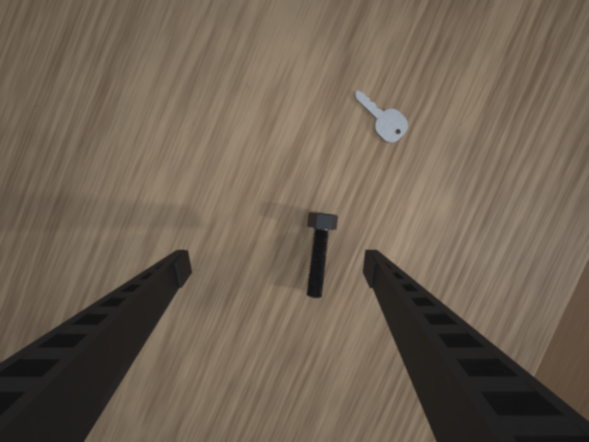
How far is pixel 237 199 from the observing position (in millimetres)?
180

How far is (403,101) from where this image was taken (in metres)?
0.18

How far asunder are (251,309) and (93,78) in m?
0.20

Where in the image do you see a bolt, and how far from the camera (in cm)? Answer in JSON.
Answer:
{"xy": [318, 250], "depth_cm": 17.0}

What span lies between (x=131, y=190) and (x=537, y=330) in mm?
332

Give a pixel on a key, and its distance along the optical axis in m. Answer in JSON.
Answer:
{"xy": [384, 120], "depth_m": 0.178}

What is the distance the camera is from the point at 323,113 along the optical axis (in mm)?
180

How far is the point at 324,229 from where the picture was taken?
0.552 ft

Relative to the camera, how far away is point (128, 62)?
17.3cm

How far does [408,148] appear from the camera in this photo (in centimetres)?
18.3

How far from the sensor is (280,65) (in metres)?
0.18

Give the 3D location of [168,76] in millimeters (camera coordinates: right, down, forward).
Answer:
(-91, -104, 175)

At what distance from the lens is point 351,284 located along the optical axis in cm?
18.6

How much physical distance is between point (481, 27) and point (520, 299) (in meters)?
0.21

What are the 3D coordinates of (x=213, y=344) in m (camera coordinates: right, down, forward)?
(-0.061, 0.094, 0.185)

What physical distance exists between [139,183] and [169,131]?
0.04 metres
